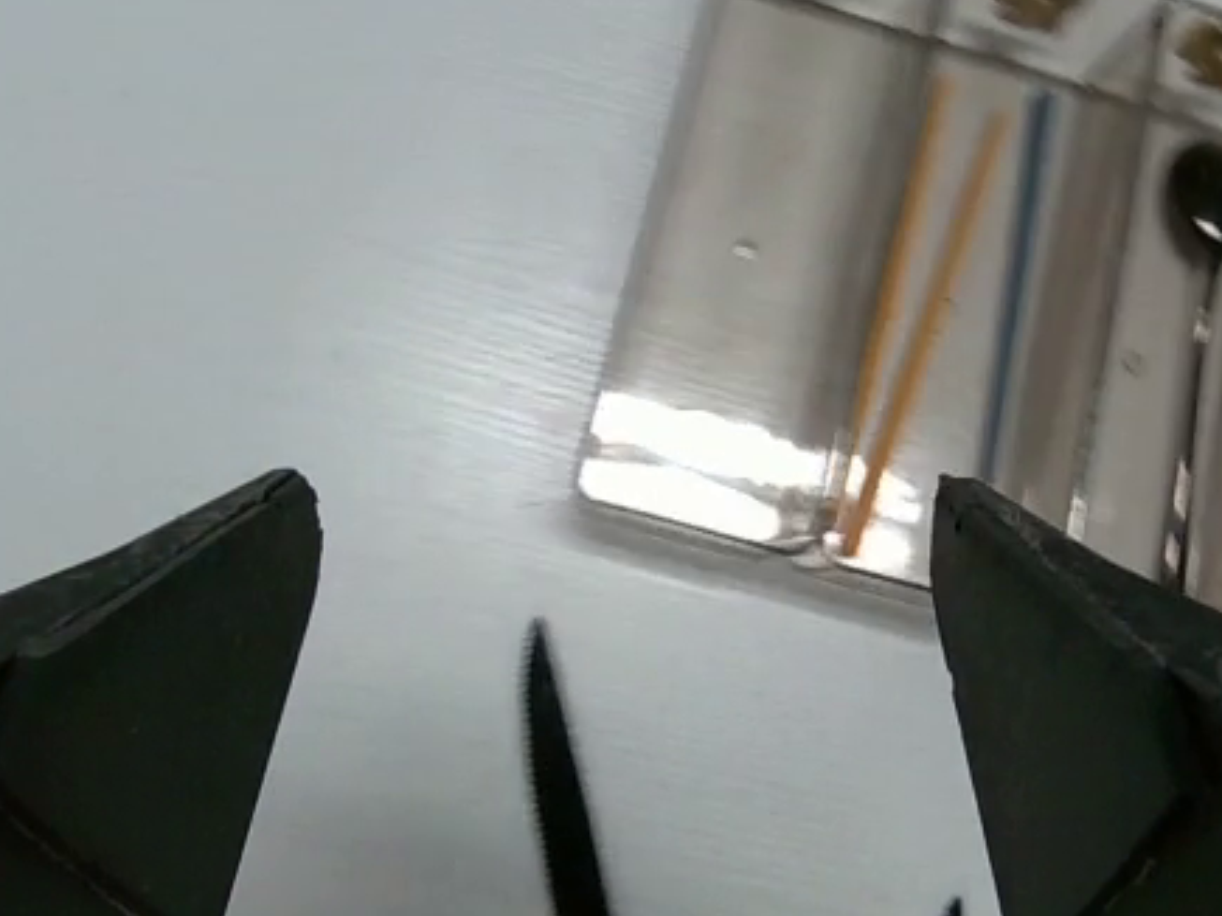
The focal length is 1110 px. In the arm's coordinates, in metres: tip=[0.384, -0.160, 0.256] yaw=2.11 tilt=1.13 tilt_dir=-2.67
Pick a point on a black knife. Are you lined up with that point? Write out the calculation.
Black knife: at (571, 855)
Spot straight below the gripper: (548, 587)
Gap right in the picture: about 0.010 m
Gap up in the picture: about -0.089 m
Picture right, in the arm's axes = (cos(yaw), sin(yaw)) = (cos(2.11), sin(2.11)) = (-0.513, 0.858)
Picture up, in the arm's axes = (-sin(yaw), cos(yaw)) = (-0.858, -0.513)
Move = gap right * picture right + gap up * picture up = 0.010 * (-0.513, 0.858) + (-0.089) * (-0.858, -0.513) = (0.071, 0.054) m
Goal = tip + move = (0.384, -0.160) + (0.071, 0.054) = (0.455, -0.106) m
Length of the move = sqrt(0.071^2 + 0.054^2) = 0.089 m
Lined up (within 0.02 m)? 0.089 >= 0.02, so no
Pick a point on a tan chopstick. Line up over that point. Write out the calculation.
Tan chopstick: at (995, 133)
Spot straight below the gripper: (548, 587)
Gap right in the picture: about 0.174 m
Gap up in the picture: about 0.179 m
Picture right, in the arm's axes = (cos(yaw), sin(yaw)) = (cos(2.11), sin(2.11)) = (-0.513, 0.858)
Picture up, in the arm's axes = (-sin(yaw), cos(yaw)) = (-0.858, -0.513)
Move = gap right * picture right + gap up * picture up = 0.174 * (-0.513, 0.858) + 0.179 * (-0.858, -0.513) = (-0.243, 0.057) m
Goal = tip + move = (0.384, -0.160) + (-0.243, 0.057) = (0.141, -0.103) m
Length of the move = sqrt((-0.243)^2 + 0.057^2) = 0.250 m
Lined up before moving (within 0.02 m)? 0.250 >= 0.02, so no
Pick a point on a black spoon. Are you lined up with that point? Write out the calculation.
Black spoon: at (1214, 189)
Spot straight below the gripper: (548, 587)
Gap right in the picture: about 0.261 m
Gap up in the picture: about 0.157 m
Picture right, in the arm's axes = (cos(yaw), sin(yaw)) = (cos(2.11), sin(2.11)) = (-0.513, 0.858)
Picture up, in the arm's axes = (-sin(yaw), cos(yaw)) = (-0.858, -0.513)
Move = gap right * picture right + gap up * picture up = 0.261 * (-0.513, 0.858) + 0.157 * (-0.858, -0.513) = (-0.269, 0.143) m
Goal = tip + move = (0.384, -0.160) + (-0.269, 0.143) = (0.115, -0.017) m
Length of the move = sqrt((-0.269)^2 + 0.143^2) = 0.305 m
Lined up (within 0.02 m)? 0.305 >= 0.02, so no
